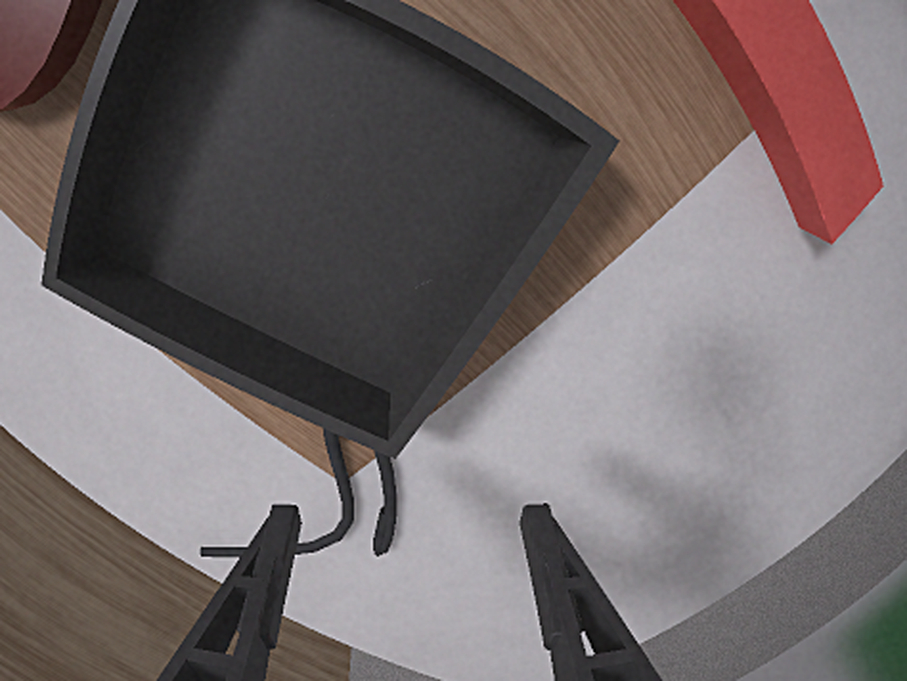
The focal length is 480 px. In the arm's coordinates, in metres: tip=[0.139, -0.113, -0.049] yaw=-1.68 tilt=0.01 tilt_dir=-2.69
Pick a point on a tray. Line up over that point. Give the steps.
Tray: pixel (312, 199)
Going straight down, the gripper lands at: (410, 432)
Offset right in the image ~ -0.032 m
Offset up in the image ~ 0.072 m
Image right, in the arm's axes = (cos(yaw), sin(yaw)) = (cos(-1.68), sin(-1.68)) = (-0.109, -0.994)
Image up, in the arm's axes = (-sin(yaw), cos(yaw)) = (0.994, -0.109)
Move = offset right * image right + offset up * image up = -0.032 * (-0.109, -0.994) + 0.072 * (0.994, -0.109) = (0.075, 0.024) m
New position = tip + move = (0.139, -0.113) + (0.075, 0.024) = (0.214, -0.089) m
Distance to move = sqrt(0.075**2 + 0.024**2) = 0.079 m
Already lined up (within 0.02 m)? 0.079 >= 0.02, so no
